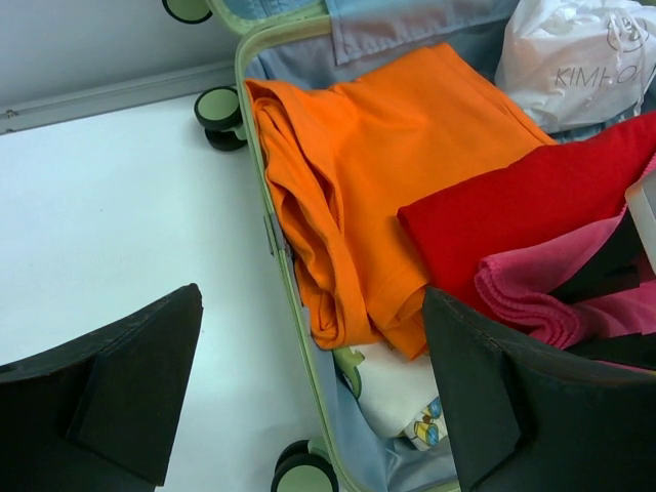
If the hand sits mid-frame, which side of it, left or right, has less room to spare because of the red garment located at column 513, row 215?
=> Right
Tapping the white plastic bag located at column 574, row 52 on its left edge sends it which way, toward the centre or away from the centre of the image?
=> Away from the centre
